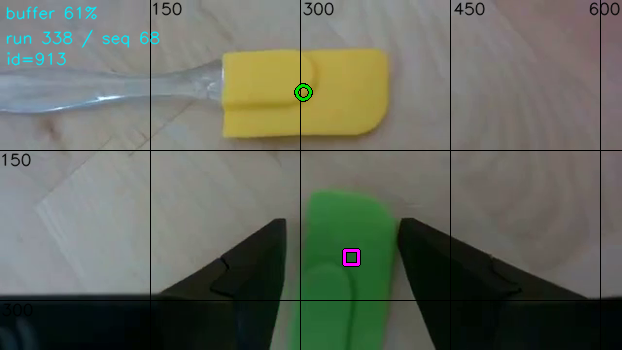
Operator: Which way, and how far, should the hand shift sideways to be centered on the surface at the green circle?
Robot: Left 0.5 inches
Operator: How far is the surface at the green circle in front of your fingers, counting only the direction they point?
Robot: 0.9 inches
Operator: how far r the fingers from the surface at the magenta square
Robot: 0.5 inches
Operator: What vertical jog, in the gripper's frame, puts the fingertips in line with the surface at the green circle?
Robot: Up 1.7 inches
